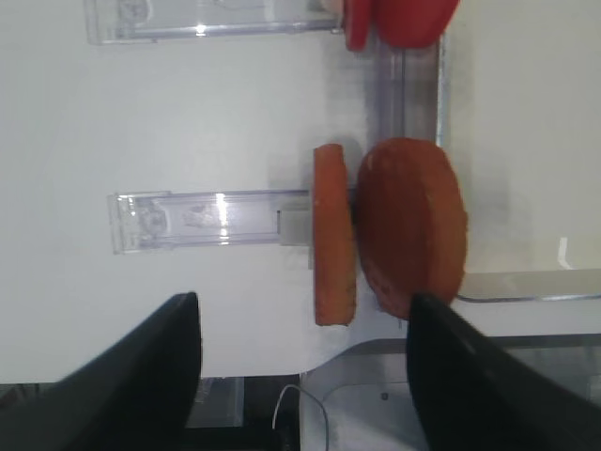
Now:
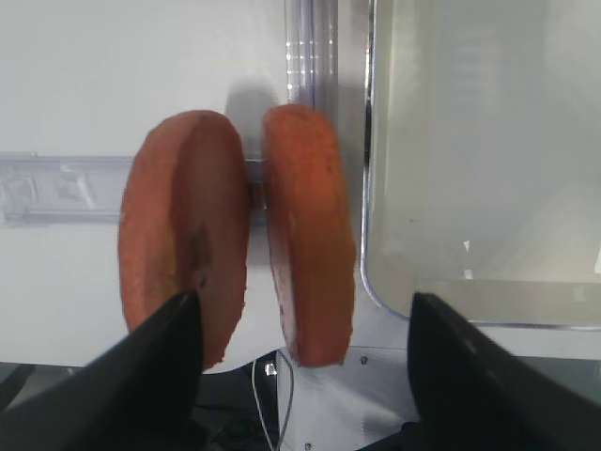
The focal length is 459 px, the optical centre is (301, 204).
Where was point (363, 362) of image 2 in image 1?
[384, 398]
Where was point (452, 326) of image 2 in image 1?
on the gripper
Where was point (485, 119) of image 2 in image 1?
[508, 154]
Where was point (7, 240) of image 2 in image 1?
[134, 264]
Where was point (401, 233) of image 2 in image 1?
hidden
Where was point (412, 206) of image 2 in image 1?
hidden
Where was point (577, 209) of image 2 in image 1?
[576, 215]
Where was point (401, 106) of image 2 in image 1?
[449, 147]
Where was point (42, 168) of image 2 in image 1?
[175, 203]
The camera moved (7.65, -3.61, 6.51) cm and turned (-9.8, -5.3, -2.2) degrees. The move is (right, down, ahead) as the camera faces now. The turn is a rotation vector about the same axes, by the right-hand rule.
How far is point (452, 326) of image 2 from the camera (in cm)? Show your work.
Match in image 1: it moves with the camera, so can't triangulate
Depth ≈ 9.6 cm
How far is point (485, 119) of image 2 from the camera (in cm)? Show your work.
Match in image 1: (508, 154)
Lens distortion: small
With the camera's turn undone = (508, 154) rotated by (9.8, 5.3, 2.2) degrees = (573, 77)
Shift in x = 573 − 485 = 88 px
Pixels from centre = 573 − 301 = 272 px
Depth = (focal length × move right − pixels from centre × move ahead) / shift = (459 × 7.65 − 272 × 6.51) / 88 = (3511.35 − 1770.72) / 88 = 1740.63 / 88 = 19.8 cm
